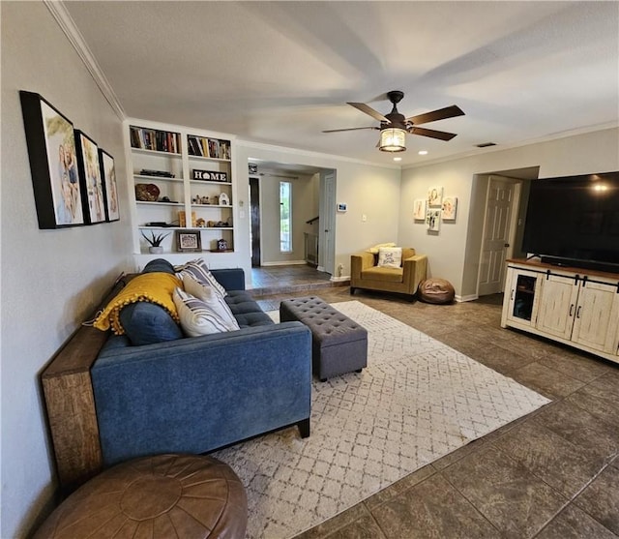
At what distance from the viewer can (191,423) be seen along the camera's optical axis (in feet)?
4.38

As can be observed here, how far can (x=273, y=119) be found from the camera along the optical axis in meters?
3.10

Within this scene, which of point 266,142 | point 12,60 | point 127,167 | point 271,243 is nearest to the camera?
point 12,60

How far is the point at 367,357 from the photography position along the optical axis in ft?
8.11

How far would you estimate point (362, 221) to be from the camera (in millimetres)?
5445

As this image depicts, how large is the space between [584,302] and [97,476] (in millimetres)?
3852

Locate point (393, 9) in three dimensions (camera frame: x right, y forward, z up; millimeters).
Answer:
(425, 1446, 1323)

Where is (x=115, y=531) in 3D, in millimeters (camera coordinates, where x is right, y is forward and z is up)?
(-584, 857, -790)

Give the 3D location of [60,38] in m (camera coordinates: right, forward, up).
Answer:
(-1.34, 1.53, 1.24)

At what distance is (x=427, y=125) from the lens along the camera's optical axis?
3277 mm

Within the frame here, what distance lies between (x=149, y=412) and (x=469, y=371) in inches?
96.3

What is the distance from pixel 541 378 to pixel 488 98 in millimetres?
2431

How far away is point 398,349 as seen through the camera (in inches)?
112

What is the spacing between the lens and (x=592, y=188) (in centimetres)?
281

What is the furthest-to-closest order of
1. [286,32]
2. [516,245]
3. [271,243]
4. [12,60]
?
[271,243] > [516,245] > [286,32] > [12,60]

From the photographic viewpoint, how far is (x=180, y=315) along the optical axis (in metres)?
1.48

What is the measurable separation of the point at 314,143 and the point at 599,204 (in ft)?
10.8

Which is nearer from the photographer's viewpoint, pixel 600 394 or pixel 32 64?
pixel 32 64

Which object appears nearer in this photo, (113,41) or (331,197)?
(113,41)

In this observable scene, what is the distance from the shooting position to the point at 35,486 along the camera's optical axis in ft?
3.34

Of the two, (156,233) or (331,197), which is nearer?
(156,233)

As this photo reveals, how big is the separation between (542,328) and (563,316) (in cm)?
26

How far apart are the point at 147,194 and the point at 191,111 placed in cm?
124
